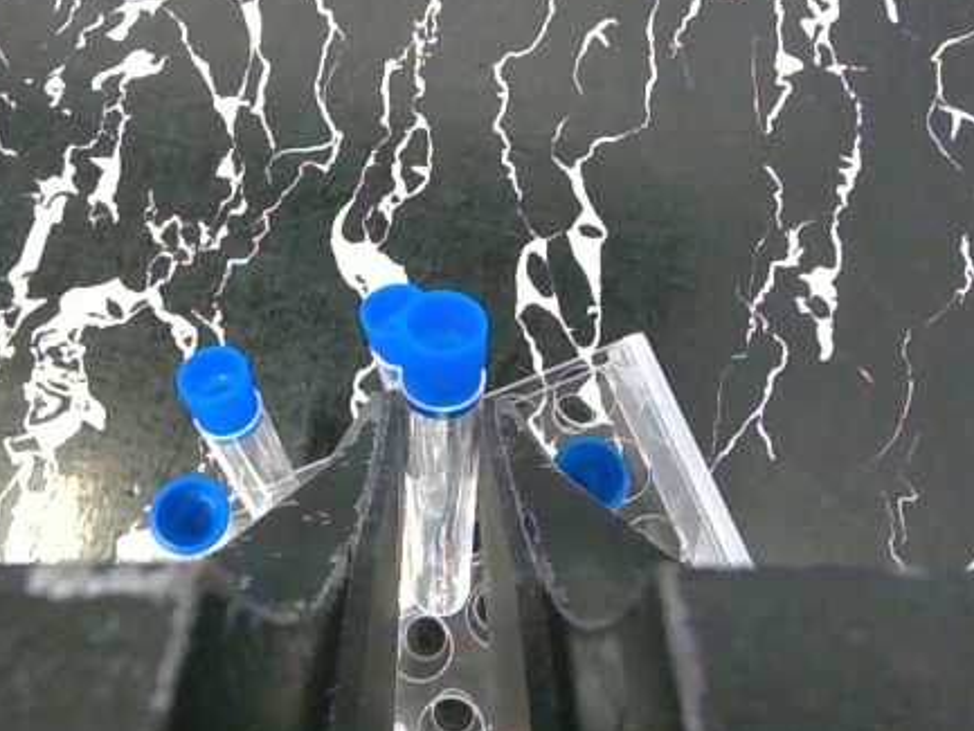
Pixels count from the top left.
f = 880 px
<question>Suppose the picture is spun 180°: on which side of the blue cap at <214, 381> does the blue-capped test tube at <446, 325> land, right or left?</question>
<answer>left</answer>
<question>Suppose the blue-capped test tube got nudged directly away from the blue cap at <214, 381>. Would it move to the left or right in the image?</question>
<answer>right</answer>
